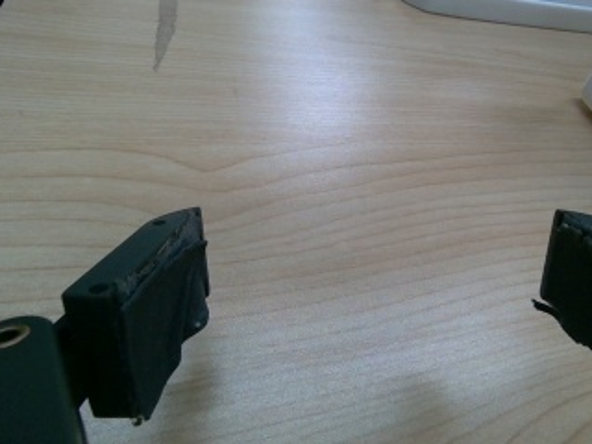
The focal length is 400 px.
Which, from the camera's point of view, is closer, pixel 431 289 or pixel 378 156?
pixel 431 289

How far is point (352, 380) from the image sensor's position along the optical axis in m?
0.108

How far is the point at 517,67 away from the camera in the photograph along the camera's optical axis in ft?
0.799

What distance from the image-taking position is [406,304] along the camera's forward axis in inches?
4.93

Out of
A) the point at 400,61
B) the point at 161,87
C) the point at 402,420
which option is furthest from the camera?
the point at 400,61

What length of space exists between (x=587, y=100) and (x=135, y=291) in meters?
0.263

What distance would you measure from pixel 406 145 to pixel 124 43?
14.0 centimetres

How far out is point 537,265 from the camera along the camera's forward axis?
14.2 cm

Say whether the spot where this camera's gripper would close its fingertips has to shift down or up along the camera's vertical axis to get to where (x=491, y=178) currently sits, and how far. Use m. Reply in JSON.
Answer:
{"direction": "up", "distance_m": 0.021}

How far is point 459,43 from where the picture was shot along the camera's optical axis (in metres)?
0.252

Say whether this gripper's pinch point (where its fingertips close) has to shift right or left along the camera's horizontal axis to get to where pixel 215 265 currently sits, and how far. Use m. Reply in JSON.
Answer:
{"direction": "left", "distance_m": 0.045}

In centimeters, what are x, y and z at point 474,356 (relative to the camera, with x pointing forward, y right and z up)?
(11.6, 5.4, -4.1)

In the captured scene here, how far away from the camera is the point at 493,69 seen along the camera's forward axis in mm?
237

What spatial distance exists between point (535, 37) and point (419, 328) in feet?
0.893

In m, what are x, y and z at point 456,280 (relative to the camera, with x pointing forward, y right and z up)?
(0.133, 0.055, -0.020)

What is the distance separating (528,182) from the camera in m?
0.172

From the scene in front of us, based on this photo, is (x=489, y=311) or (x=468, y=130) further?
(x=468, y=130)

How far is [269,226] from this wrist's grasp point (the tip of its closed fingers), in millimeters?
41

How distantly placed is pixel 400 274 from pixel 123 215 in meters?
0.092

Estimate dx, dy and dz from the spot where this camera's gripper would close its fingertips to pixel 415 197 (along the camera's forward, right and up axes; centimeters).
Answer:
(4.7, 2.7, 1.2)

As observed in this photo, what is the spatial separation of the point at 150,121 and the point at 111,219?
0.164 ft

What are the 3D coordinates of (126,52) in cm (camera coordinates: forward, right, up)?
(19.1, -7.7, 7.7)

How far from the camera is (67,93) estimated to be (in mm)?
168

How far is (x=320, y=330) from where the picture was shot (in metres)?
0.117

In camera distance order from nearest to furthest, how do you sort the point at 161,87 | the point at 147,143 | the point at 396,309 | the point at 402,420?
the point at 402,420
the point at 396,309
the point at 147,143
the point at 161,87

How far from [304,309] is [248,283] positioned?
0.019 meters

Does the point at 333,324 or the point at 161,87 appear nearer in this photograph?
the point at 333,324
